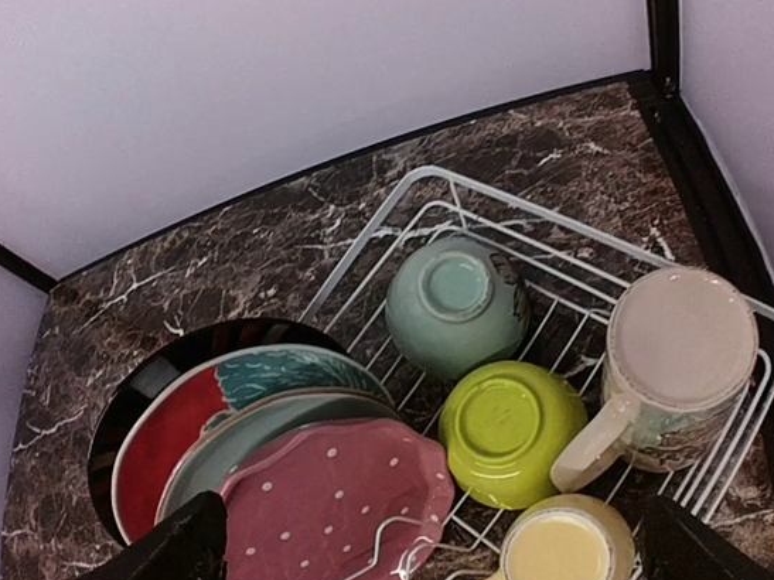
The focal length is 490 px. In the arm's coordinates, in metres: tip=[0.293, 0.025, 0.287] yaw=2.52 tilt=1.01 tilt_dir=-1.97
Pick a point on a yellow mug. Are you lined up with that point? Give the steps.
Yellow mug: at (566, 559)
Going straight down, the gripper lands at: (539, 530)
Offset right in the image ≈ 0.012 m
Offset up in the image ≈ -0.016 m
Image right, in the arm's axes = (cos(yaw), sin(yaw)) = (cos(2.52), sin(2.52)) = (-0.813, 0.582)
Image up, in the arm's axes = (-sin(yaw), cos(yaw)) = (-0.582, -0.813)
Move = offset right × image right + offset up × image up = 0.012 × (-0.813, 0.582) + (-0.016) × (-0.582, -0.813) = (0.000, 0.020) m
Goal = tip + move = (0.293, 0.025) + (0.000, 0.020) = (0.293, 0.045) m
Distance to move = √(0.000² + 0.020²) = 0.02000 m
Lined up (within 0.02 m)? 0.02000 ≥ 0.02, so no
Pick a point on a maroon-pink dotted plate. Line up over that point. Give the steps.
Maroon-pink dotted plate: at (309, 501)
Going straight down, the gripper lands at: (539, 530)
Offset right in the image ≈ -0.137 m
Offset up in the image ≈ 0.019 m
Image right, in the arm's axes = (cos(yaw), sin(yaw)) = (cos(2.52), sin(2.52)) = (-0.813, 0.582)
Image up, in the arm's axes = (-sin(yaw), cos(yaw)) = (-0.582, -0.813)
Move = offset right × image right + offset up × image up = -0.137 × (-0.813, 0.582) + 0.019 × (-0.582, -0.813) = (0.100, -0.095) m
Goal = tip + move = (0.293, 0.025) + (0.100, -0.095) = (0.393, -0.070) m
Distance to move = √(0.100² + (-0.095)²) = 0.138 m
Lined up to begin with (within 0.02 m)? 0.138 ≥ 0.02, so no
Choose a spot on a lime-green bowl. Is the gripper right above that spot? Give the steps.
Lime-green bowl: at (512, 413)
Going straight down, the gripper lands at: (539, 530)
Offset right in the image ≈ -0.022 m
Offset up in the image ≈ 0.079 m
Image right, in the arm's axes = (cos(yaw), sin(yaw)) = (cos(2.52), sin(2.52)) = (-0.813, 0.582)
Image up, in the arm's axes = (-sin(yaw), cos(yaw)) = (-0.582, -0.813)
Move = offset right × image right + offset up × image up = -0.022 × (-0.813, 0.582) + 0.079 × (-0.582, -0.813) = (-0.028, -0.077) m
Goal = tip + move = (0.293, 0.025) + (-0.028, -0.077) = (0.265, -0.052) m
Distance to move = √((-0.028)² + (-0.077)²) = 0.082 m
Lined up (within 0.02 m)? 0.082 ≥ 0.02, so no
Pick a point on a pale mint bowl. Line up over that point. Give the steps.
Pale mint bowl: at (456, 300)
Going straight down, the gripper lands at: (539, 530)
Offset right in the image ≈ -0.053 m
Offset up in the image ≈ 0.160 m
Image right, in the arm's axes = (cos(yaw), sin(yaw)) = (cos(2.52), sin(2.52)) = (-0.813, 0.582)
Image up, in the arm's axes = (-sin(yaw), cos(yaw)) = (-0.582, -0.813)
Move = offset right × image right + offset up × image up = -0.053 × (-0.813, 0.582) + 0.160 × (-0.582, -0.813) = (-0.050, -0.161) m
Goal = tip + move = (0.293, 0.025) + (-0.050, -0.161) = (0.243, -0.136) m
Distance to move = √((-0.050)² + (-0.161)²) = 0.169 m
Lined up to begin with (within 0.02 m)? 0.169 ≥ 0.02, so no
